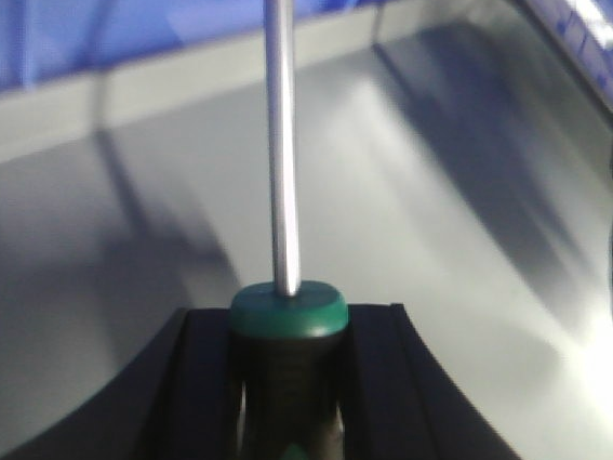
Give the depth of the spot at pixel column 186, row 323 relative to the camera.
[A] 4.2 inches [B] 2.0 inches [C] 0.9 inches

A

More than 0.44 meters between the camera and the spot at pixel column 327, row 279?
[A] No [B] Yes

A

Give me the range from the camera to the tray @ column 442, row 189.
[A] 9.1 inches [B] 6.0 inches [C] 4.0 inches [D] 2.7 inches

A

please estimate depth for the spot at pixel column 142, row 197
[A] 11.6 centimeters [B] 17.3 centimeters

B

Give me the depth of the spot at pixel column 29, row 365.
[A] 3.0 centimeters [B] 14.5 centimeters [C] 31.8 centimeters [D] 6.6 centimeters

B

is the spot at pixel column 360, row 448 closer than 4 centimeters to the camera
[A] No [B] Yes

A

